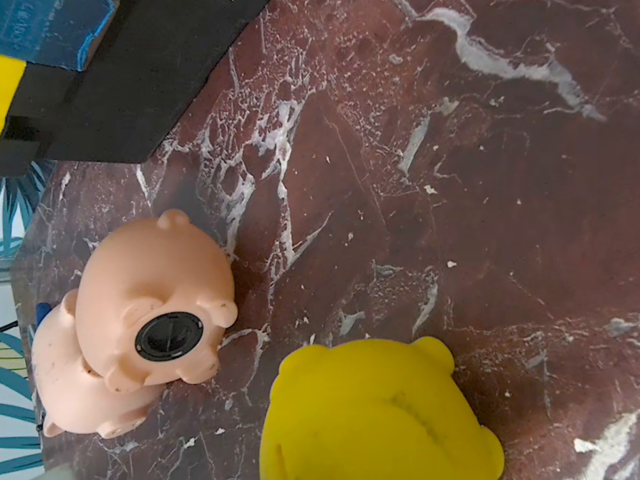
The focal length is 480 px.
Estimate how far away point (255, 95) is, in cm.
36.9
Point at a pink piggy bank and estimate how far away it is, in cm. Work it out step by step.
Position in the image: (84, 407)
Edge pixels: (35, 335), (122, 433)
Size in pixels = √((122 - 35)² + (433 - 335)²) = 131 px
Actual size ≈ 10.4 cm
Depth = focal length × actual size / size in pixels = 480 × 10.4 / 131 = 38.1 cm
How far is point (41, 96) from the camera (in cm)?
32.9
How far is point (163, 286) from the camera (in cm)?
31.4
